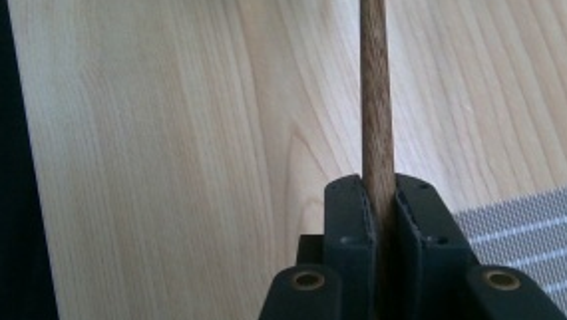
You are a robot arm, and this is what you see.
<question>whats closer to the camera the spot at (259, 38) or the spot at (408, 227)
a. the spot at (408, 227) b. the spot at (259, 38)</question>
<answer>a. the spot at (408, 227)</answer>
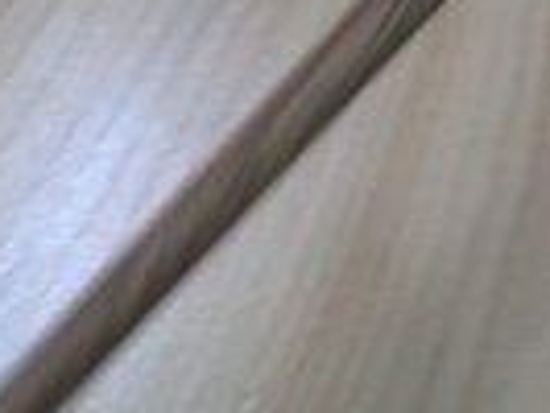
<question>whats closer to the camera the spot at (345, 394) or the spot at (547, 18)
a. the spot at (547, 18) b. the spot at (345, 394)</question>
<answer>b. the spot at (345, 394)</answer>
